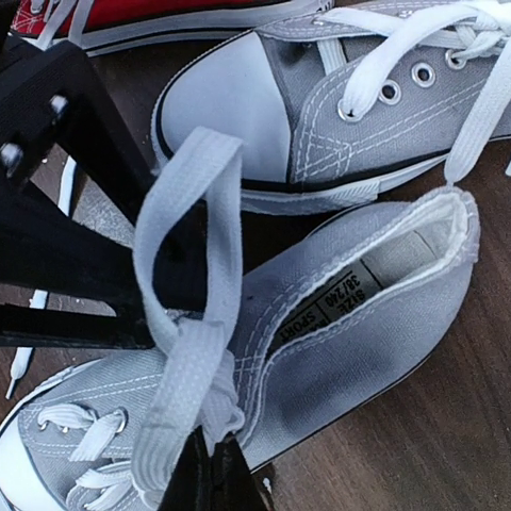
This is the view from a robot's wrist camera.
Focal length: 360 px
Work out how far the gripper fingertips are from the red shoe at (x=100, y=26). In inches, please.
8.2
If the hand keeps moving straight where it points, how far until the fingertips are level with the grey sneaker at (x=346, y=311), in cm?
3.0
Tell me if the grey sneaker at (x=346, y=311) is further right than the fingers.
Yep.
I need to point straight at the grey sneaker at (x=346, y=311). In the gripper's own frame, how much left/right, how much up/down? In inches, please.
right: 1.7; up: 1.0
